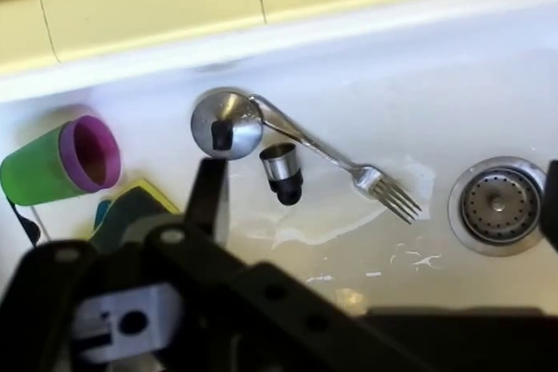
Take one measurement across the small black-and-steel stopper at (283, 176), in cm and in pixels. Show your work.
Actual span ≈ 6.7 cm
Endpoints: (276, 144), (290, 205)
Span in the image = sqrt((290 - 276)^2 + (205 - 144)^2) = 63 px
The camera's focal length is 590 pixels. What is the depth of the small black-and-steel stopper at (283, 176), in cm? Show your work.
Depth = focal length * actual span / span in the image = 590 * 6.7 / 63 = 62.7 cm
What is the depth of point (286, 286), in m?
0.092
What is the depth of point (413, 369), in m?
0.073
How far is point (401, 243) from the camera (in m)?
0.638
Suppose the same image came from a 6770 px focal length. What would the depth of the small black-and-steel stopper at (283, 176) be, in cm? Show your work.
Depth = focal length * actual span / span in the image = 6770 * 6.7 / 63 = 720.0 cm
